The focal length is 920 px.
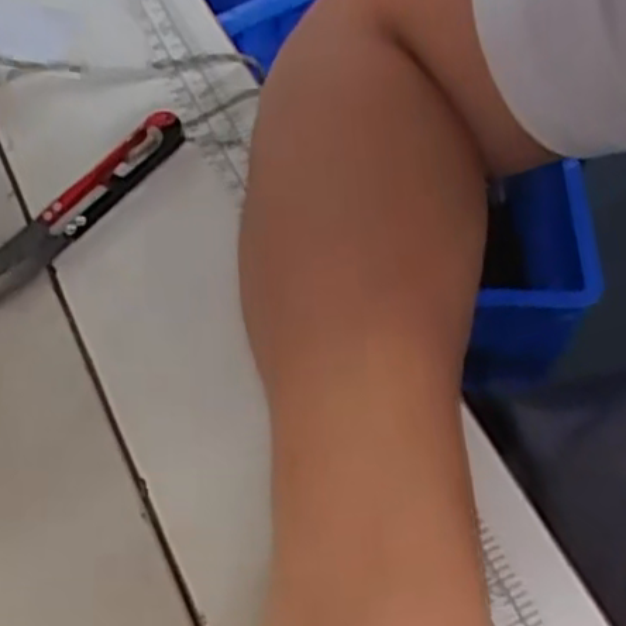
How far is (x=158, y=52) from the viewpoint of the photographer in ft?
1.34

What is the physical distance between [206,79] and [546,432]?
0.27m

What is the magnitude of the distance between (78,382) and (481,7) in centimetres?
19.0

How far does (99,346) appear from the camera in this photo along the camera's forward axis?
0.33 meters

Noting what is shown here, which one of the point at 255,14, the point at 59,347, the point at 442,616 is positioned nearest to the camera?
the point at 442,616

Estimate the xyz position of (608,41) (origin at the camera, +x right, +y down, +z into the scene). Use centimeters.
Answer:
(9.3, -8.5, 28.4)

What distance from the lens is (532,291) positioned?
824 mm

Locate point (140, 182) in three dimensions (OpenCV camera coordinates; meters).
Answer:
(-0.069, -0.052, 0.366)

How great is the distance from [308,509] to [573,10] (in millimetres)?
175

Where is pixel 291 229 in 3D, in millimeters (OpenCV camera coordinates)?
(-7, -26, 286)

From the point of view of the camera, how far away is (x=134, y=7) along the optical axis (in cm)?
41.2

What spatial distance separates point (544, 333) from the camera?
2.643 feet

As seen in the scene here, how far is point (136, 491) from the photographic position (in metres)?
0.30

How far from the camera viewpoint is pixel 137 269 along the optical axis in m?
0.34

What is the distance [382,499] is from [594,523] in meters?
0.25

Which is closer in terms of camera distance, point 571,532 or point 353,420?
point 353,420

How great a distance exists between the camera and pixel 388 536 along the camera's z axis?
0.765 ft

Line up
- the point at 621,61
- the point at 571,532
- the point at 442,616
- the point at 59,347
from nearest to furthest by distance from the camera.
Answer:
the point at 442,616, the point at 621,61, the point at 59,347, the point at 571,532

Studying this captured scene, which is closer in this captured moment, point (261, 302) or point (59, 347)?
point (261, 302)

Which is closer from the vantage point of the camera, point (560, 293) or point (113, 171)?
point (113, 171)

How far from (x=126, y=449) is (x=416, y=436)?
4.35 inches

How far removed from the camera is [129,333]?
32.9 centimetres

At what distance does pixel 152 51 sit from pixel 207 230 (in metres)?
0.11
